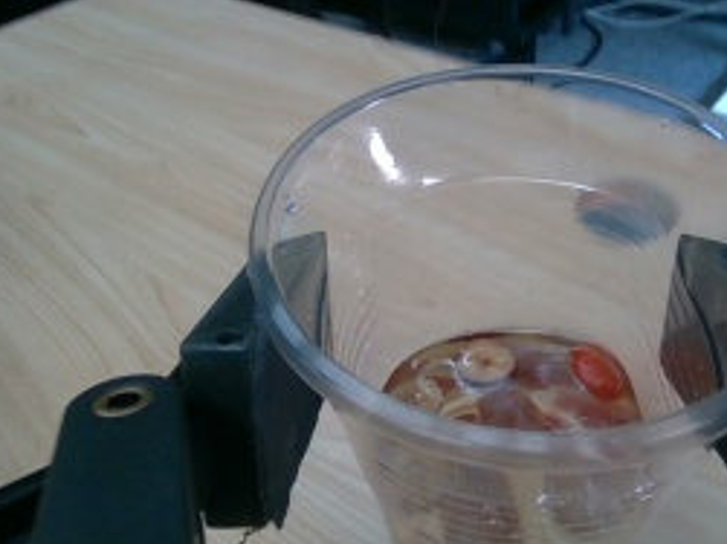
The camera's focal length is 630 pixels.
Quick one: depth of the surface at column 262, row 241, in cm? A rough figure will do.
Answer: Roughly 8 centimetres from the viewpoint.
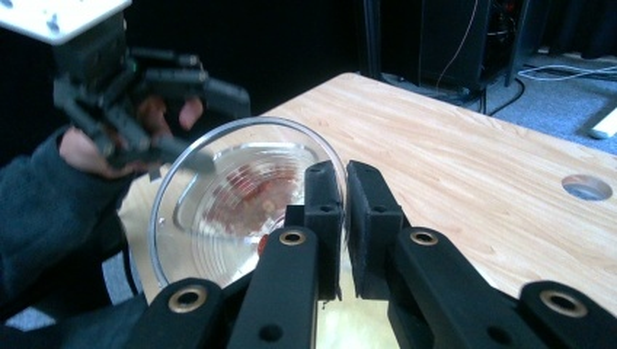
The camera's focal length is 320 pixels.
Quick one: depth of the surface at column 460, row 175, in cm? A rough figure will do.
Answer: Roughly 46 centimetres from the viewpoint.
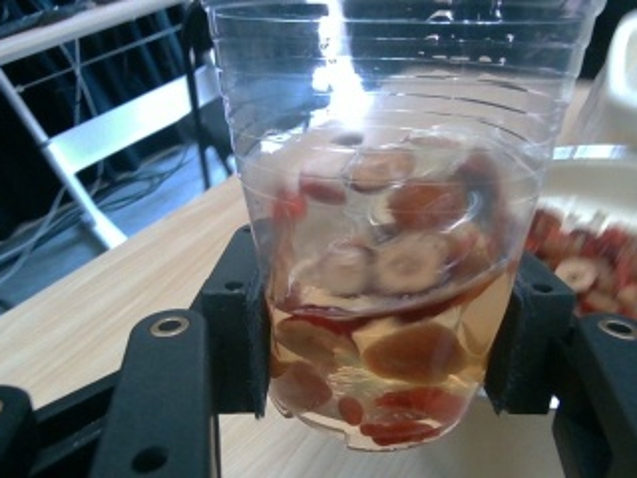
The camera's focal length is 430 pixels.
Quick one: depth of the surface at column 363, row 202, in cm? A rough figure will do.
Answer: Roughly 7 centimetres from the viewpoint.
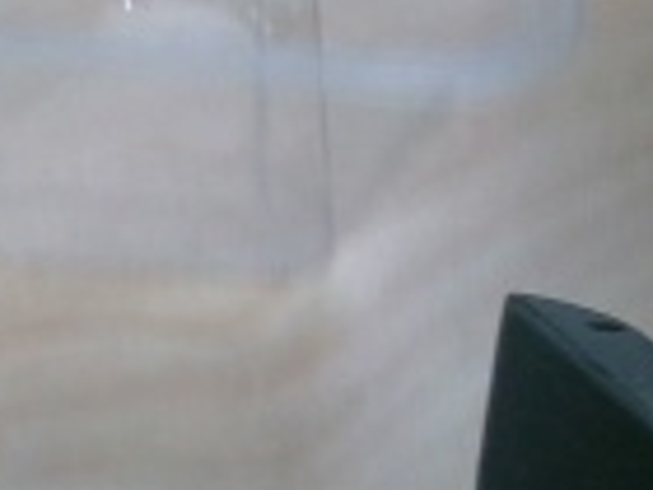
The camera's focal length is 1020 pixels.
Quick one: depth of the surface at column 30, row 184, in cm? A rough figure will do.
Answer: Roughly 18 centimetres from the viewpoint.
